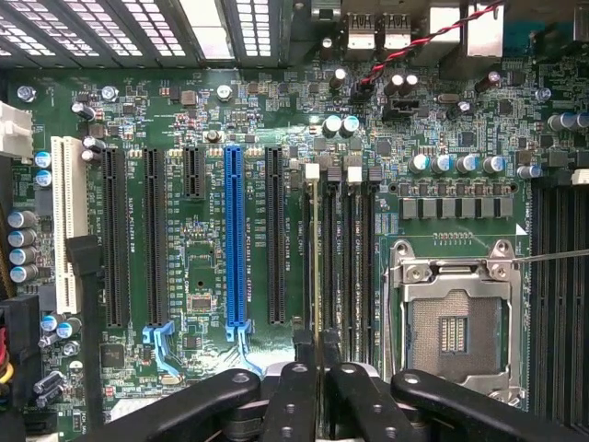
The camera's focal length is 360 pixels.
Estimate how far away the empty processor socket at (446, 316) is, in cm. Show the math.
True size: about 6.7 cm
Endpoints: (401, 316), (521, 316)
Size in pixels = 521 - 401 = 120 px
Depth = focal length * true size / size in pixels = 360 * 6.7 / 120 = 20.1 cm
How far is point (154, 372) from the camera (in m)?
0.19
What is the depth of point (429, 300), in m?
0.19
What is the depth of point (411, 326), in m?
0.19
